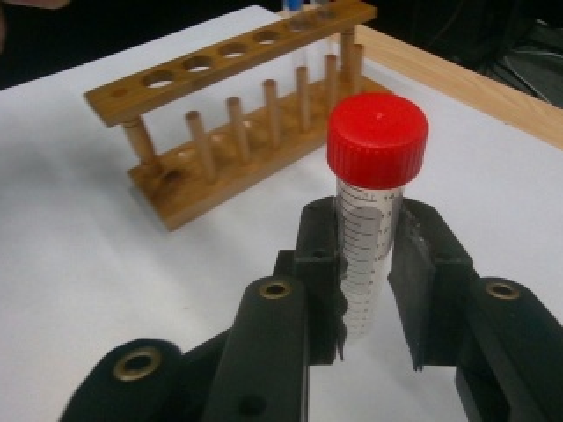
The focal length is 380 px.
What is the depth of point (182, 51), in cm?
46.0
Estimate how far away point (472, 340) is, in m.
0.07
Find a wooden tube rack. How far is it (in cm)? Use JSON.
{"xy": [187, 178], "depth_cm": 29.2}
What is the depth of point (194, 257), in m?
0.26
